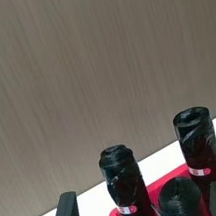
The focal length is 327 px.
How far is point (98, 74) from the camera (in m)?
0.573
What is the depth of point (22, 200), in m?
0.554
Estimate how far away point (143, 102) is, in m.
0.626
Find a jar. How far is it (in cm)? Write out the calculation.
Location: (144, 215)
Edge pixels: (117, 209), (149, 197)
Span in pixels = sqrt((149 - 117)^2 + (209 - 197)^2) = 34 px
Actual span ≈ 4.0 cm
Depth = focal length * actual span / span in pixels = 327 * 4.0 / 34 = 38.5 cm
